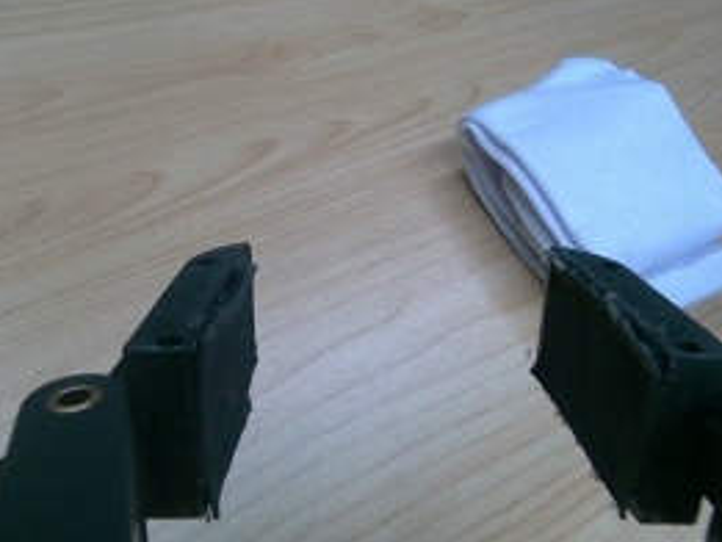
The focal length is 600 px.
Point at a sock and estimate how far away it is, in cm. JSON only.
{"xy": [609, 175], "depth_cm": 21.5}
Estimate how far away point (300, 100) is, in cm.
27.3
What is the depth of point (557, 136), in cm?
22.2
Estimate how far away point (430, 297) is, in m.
0.210
